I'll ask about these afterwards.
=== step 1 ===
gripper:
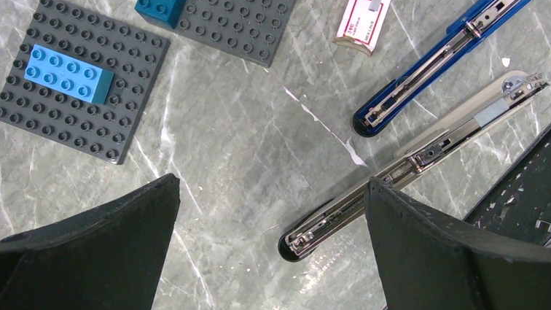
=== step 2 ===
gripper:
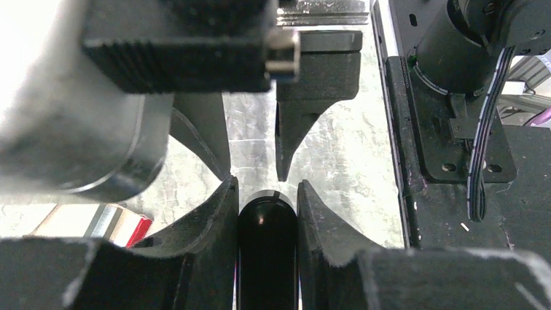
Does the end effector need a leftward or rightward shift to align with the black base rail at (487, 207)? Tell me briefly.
It's right for the black base rail at (487, 207).

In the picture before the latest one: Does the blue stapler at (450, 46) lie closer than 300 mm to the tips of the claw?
Yes.

